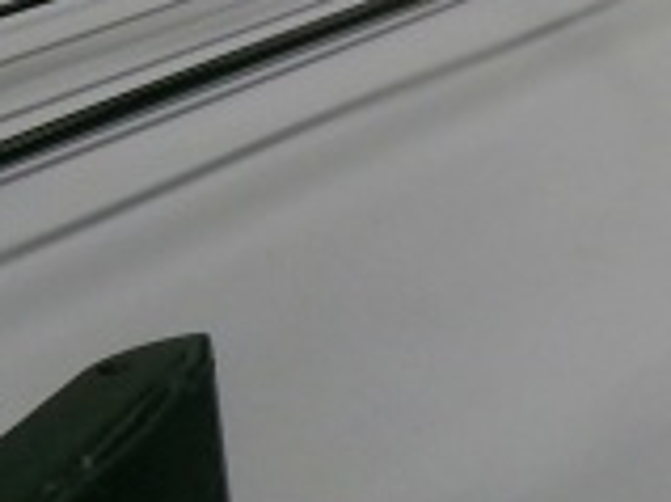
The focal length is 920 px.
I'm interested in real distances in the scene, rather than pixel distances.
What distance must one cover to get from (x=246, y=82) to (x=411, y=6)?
0.049 meters

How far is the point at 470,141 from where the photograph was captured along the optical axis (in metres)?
0.209

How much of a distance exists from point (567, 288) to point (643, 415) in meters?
0.032

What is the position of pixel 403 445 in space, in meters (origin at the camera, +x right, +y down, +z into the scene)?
(0.012, 0.034, 0.160)

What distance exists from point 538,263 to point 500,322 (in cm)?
1.7

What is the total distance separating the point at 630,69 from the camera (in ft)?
0.727

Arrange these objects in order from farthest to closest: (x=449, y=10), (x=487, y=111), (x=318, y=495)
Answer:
(x=449, y=10) → (x=487, y=111) → (x=318, y=495)

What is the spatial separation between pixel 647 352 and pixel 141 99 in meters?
0.129

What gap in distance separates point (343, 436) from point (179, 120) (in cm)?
9.1

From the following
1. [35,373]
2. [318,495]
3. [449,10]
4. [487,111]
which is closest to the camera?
[318,495]

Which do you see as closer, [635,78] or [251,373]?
[251,373]

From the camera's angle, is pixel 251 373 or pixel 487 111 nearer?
pixel 251 373

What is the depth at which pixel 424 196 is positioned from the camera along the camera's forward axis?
7.84 inches

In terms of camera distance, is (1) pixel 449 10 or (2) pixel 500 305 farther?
(1) pixel 449 10

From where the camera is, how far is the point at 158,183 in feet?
0.680

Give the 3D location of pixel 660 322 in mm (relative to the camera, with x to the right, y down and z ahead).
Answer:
(64, 14, 172)

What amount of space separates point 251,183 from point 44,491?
13.8cm

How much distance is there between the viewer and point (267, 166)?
0.683ft

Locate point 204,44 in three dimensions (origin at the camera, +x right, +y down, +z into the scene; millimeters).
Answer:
(-30, -50, 237)

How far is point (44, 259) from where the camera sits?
19.6cm

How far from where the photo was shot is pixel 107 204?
204mm

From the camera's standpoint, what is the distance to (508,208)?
0.640ft

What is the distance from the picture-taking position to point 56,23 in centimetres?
24.5
